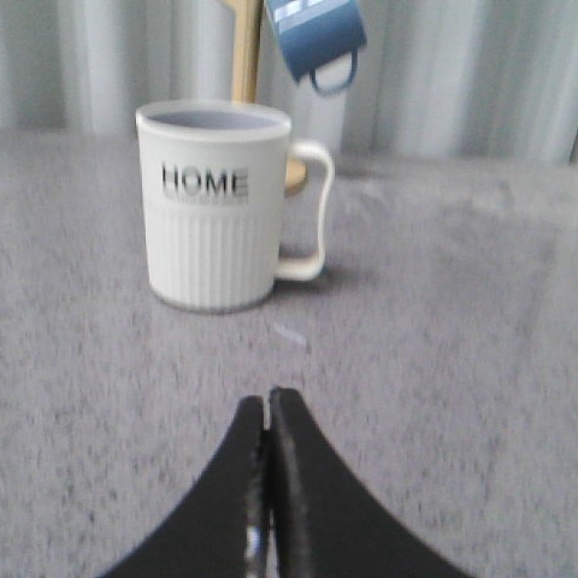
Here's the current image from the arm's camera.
Prompt: How far are the gripper fingertips from the cup seen at 213,155? Measure in centimeters. A rough figure will do. Tell me briefly.
Response: Estimated at 20 cm.

